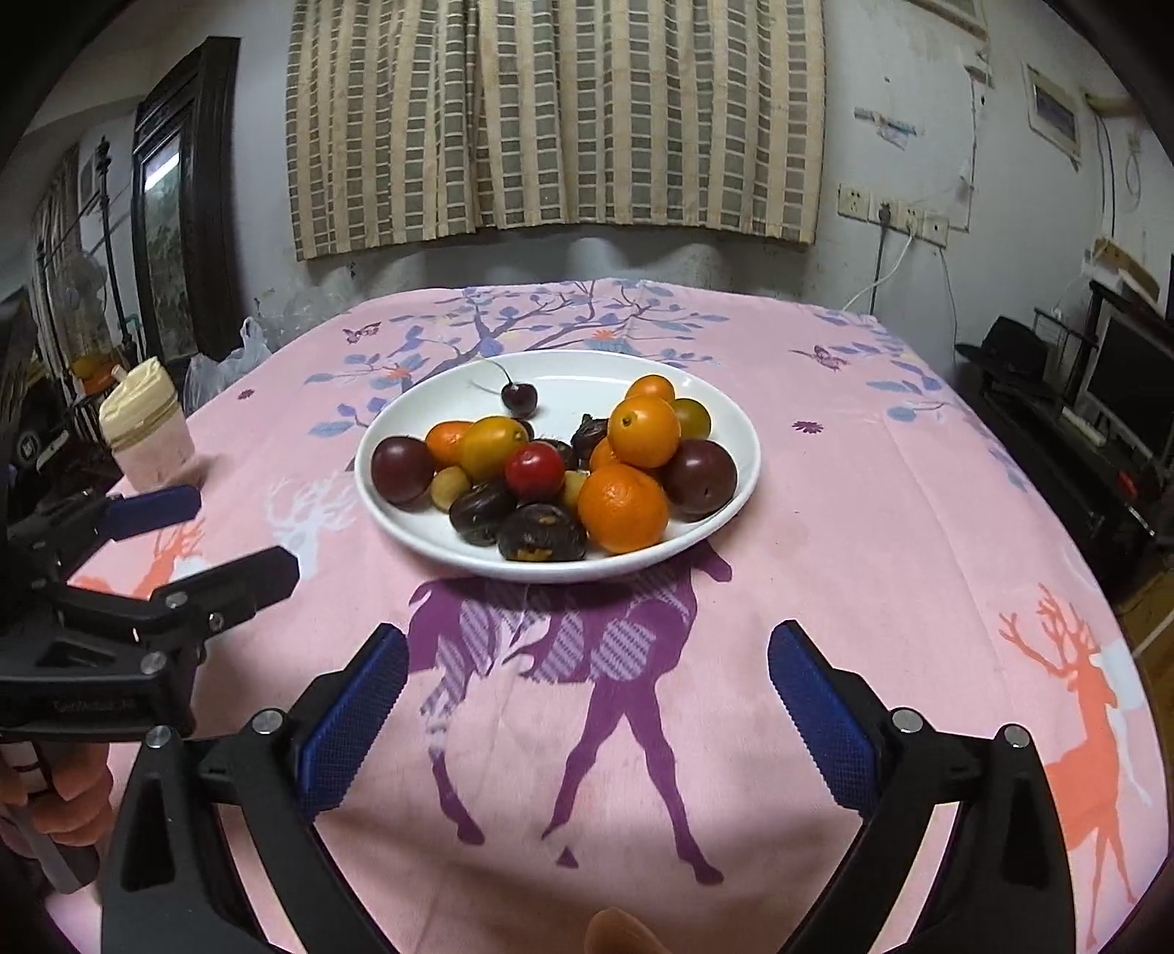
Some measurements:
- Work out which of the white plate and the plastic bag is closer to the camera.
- The nearer one is the white plate.
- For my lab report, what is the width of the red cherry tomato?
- 3.0 cm or so.
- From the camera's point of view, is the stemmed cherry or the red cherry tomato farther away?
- Looks like the stemmed cherry.
